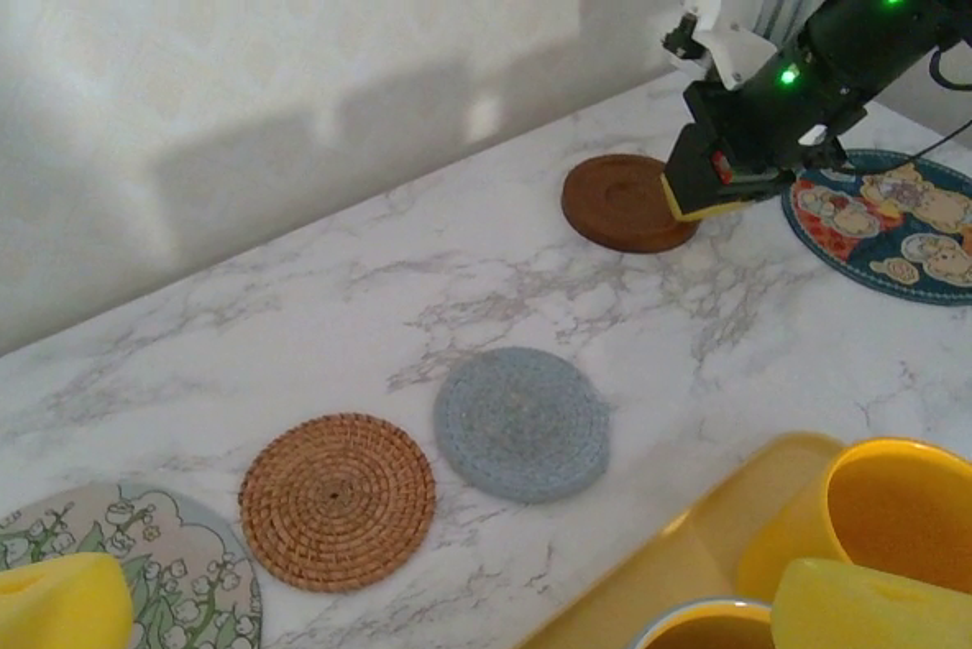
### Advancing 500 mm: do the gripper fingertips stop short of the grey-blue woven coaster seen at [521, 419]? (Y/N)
N

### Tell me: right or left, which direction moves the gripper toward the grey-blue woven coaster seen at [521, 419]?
Right

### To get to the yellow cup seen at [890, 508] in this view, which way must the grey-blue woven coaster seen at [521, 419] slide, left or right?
Right

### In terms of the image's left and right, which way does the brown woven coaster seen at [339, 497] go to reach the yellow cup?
Right

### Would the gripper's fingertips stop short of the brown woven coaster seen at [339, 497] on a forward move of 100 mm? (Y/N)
Y

